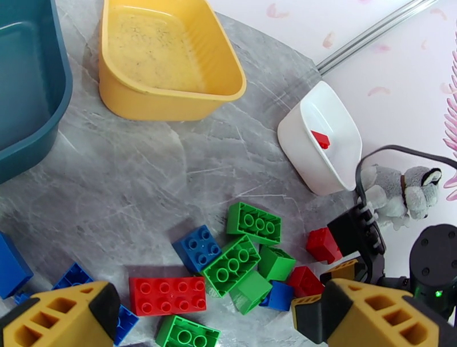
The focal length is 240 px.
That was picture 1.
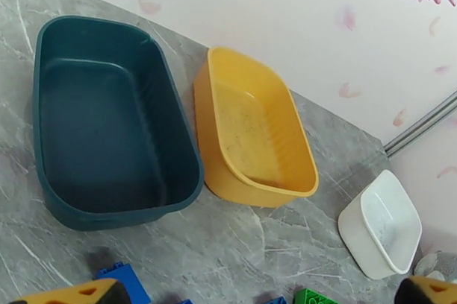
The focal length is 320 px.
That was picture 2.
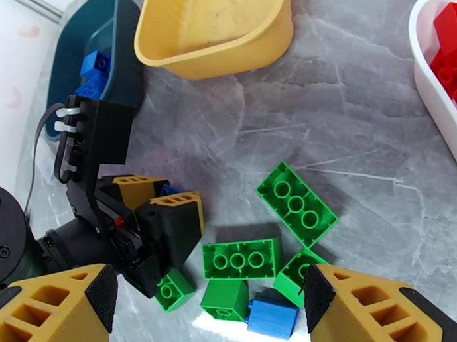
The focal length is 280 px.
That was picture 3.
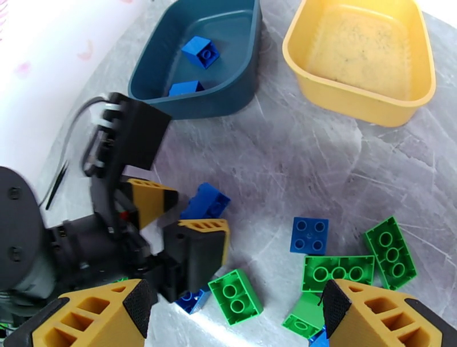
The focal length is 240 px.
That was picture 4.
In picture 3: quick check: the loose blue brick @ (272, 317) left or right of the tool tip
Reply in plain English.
Right, as far as I can tell.
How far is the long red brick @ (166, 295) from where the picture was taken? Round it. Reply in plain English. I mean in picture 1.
Approximately 7 inches.
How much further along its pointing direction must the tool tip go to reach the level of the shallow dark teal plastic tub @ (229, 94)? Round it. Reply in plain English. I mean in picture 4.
Looks like 8 inches.
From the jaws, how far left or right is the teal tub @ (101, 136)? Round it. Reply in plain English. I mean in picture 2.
About 7 inches to the left, I think.
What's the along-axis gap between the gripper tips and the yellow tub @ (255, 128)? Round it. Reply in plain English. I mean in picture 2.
16 inches ahead.
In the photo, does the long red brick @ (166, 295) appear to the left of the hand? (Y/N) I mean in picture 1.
Y
